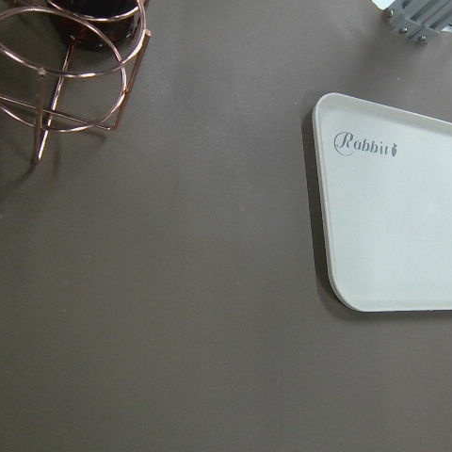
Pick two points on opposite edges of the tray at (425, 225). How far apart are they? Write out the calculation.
Physical size ~ 22.2 cm
Opposite edges: (417, 114), (436, 309)
Size in the image = sqrt((436 - 417)**2 + (309 - 114)**2) = 196 px
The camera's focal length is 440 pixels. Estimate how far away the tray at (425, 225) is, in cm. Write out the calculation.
Depth = focal length * physical size / size in the image = 440 * 22.2 / 196 = 49.8 cm
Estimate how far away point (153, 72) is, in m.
0.371
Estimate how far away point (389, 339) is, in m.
0.411
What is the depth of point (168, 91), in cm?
37.2
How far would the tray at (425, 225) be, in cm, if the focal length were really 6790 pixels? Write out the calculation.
Depth = focal length * physical size / size in the image = 6790 * 22.2 / 196 = 769.1 cm
